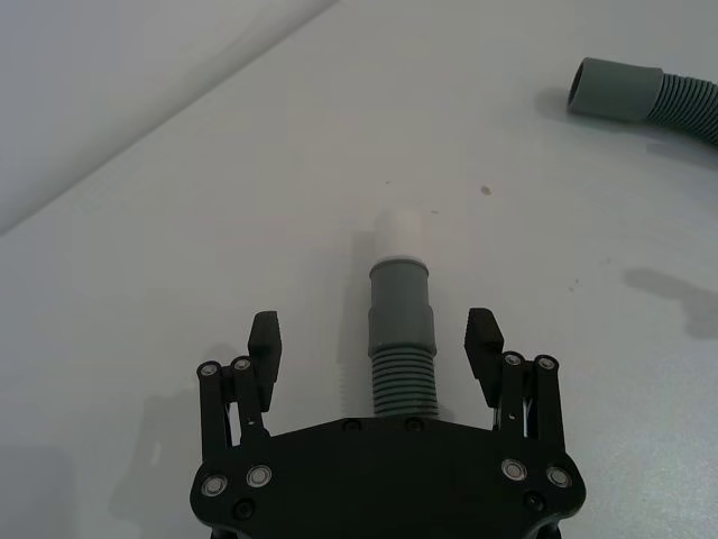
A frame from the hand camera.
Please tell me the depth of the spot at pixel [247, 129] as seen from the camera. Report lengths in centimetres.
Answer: 26.5 centimetres.
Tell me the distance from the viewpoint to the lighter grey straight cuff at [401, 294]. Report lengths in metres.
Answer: 0.171 metres.
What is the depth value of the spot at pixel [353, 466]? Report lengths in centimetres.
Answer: 9.8 centimetres.
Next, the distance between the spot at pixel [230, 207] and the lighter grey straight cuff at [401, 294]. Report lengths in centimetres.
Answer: 11.5 centimetres.
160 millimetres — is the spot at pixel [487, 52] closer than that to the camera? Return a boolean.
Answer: False
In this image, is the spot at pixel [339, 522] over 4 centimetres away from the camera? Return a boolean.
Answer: True
